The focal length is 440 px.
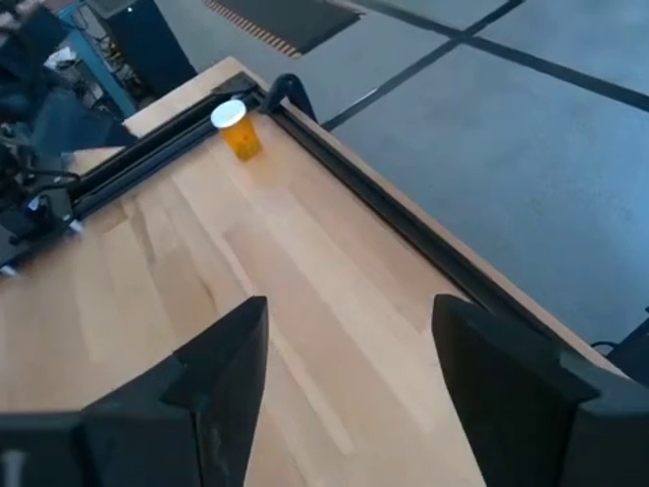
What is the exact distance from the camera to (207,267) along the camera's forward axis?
1.611 ft

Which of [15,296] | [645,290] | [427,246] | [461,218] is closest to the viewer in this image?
[427,246]

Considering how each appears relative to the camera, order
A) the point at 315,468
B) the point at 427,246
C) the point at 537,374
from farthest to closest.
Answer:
1. the point at 427,246
2. the point at 315,468
3. the point at 537,374

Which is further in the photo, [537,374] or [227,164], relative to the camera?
[227,164]

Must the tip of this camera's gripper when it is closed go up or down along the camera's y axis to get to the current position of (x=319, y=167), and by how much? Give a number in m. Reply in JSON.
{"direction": "up", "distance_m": 0.112}

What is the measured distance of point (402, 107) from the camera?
1.819m

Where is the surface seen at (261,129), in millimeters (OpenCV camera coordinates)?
(-90, -163, 620)

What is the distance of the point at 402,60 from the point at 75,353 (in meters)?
1.926

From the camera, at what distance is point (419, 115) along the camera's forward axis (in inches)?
68.92

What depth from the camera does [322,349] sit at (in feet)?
1.280

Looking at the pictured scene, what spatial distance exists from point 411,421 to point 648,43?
6.076ft

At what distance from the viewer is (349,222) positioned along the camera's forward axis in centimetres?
47.0

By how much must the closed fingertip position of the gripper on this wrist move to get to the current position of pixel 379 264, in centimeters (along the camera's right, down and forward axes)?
(4.4, 0.2, 31.8)

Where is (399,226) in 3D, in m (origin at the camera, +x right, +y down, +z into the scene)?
(0.075, -0.017, 0.439)

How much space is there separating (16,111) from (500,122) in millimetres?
1565

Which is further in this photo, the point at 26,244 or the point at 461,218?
the point at 461,218

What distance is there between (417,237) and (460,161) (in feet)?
4.006

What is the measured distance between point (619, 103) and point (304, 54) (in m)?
1.454

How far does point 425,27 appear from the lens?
83.57 inches

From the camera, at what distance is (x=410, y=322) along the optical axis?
382mm

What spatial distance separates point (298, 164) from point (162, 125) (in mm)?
254

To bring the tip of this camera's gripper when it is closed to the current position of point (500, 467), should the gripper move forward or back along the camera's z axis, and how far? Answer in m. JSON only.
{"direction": "back", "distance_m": 0.031}

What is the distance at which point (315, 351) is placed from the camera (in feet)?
1.283

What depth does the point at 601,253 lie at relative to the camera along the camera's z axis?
1.204m

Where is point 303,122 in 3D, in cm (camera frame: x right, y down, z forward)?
(-2.8, -16.1, 57.8)

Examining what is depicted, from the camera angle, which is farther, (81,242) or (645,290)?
(645,290)

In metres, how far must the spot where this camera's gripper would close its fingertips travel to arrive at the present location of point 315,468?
0.270
